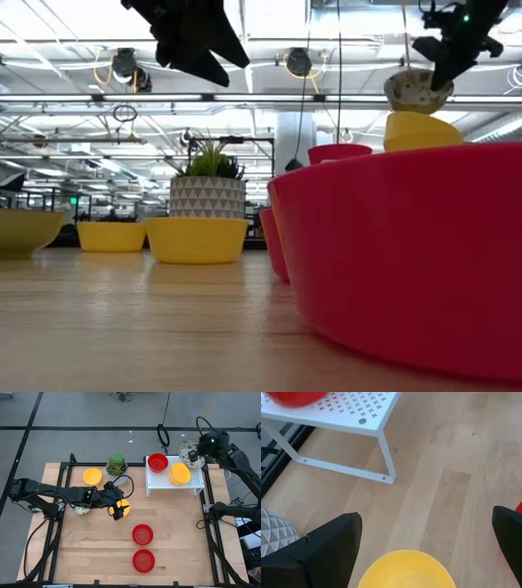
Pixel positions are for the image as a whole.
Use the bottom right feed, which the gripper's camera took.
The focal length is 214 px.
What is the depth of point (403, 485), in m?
0.367
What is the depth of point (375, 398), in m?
0.286
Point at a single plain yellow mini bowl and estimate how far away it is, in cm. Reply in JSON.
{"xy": [403, 572], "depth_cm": 28.2}
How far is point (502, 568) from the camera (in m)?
0.281
